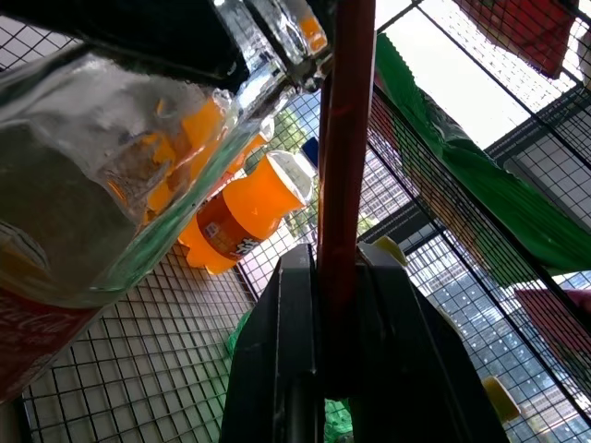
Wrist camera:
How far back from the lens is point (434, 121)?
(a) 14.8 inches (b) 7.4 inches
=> b
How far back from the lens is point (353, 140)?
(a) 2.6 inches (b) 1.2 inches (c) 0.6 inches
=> a
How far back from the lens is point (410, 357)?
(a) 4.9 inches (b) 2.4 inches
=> b
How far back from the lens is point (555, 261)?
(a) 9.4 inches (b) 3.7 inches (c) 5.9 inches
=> c
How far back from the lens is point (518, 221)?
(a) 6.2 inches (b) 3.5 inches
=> a
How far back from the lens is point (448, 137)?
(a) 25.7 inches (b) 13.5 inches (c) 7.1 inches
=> c
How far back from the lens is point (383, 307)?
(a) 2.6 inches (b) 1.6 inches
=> a
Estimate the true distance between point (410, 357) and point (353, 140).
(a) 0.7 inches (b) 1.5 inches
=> b
